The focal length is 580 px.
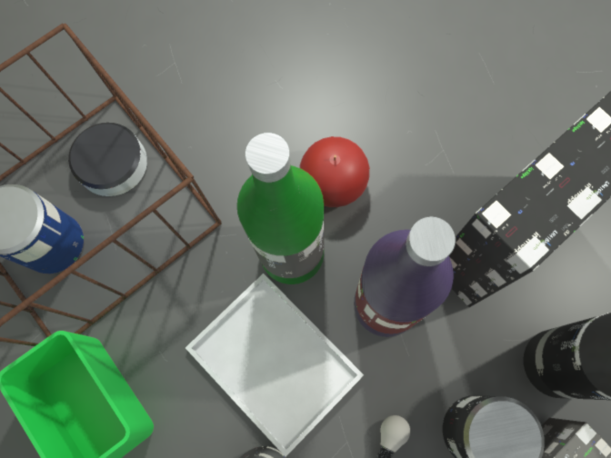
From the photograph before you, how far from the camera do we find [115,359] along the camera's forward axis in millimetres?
664

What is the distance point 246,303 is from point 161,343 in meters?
0.106

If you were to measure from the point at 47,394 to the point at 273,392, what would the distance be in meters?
0.249

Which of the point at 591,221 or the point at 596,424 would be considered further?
the point at 591,221

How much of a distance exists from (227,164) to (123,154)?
0.402 ft

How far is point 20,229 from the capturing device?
0.593m

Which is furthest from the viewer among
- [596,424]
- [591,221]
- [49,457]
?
[591,221]

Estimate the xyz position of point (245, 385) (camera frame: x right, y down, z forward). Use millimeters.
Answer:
(-66, 174, 648)

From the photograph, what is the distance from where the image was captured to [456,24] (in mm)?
765

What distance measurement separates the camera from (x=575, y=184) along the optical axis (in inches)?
18.71

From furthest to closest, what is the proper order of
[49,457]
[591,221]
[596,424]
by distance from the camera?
[591,221] > [596,424] > [49,457]

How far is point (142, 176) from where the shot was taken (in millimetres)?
716

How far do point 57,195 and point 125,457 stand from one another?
12.50 inches

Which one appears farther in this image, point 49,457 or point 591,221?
point 591,221

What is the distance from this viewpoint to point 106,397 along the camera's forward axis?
0.575m

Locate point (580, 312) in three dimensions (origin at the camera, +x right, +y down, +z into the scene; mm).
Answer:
(317, 96, 659)

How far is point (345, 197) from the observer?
0.651 m

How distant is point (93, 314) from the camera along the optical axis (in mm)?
679

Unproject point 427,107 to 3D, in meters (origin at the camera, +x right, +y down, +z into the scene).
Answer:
(0.156, -0.154, 0.734)

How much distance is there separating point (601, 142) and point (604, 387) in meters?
0.207

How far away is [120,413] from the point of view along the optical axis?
0.571m

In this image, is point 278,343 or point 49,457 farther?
point 278,343

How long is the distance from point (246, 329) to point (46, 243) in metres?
0.231
